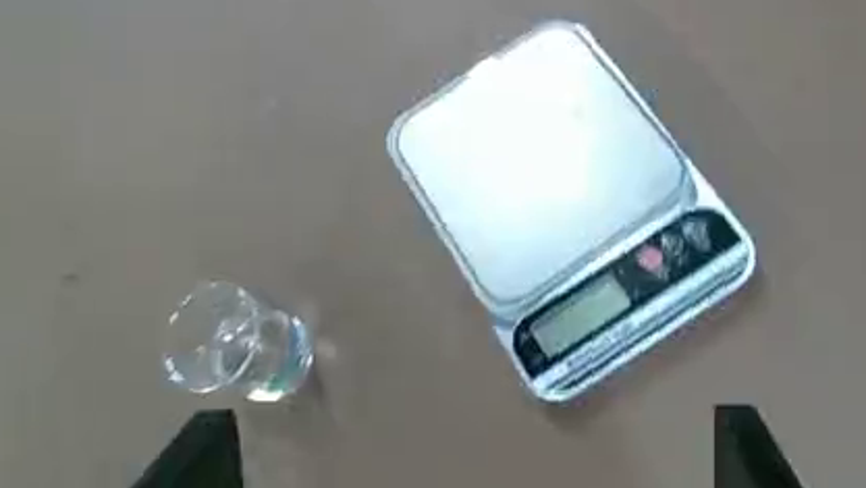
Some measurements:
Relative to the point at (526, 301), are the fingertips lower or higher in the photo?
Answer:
Lower.
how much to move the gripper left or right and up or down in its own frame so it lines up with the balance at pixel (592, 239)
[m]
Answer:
Right: 0.043 m, down: 0.039 m.
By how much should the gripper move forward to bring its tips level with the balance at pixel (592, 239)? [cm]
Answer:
28.4 cm.
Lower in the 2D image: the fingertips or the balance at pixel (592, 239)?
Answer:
The fingertips.
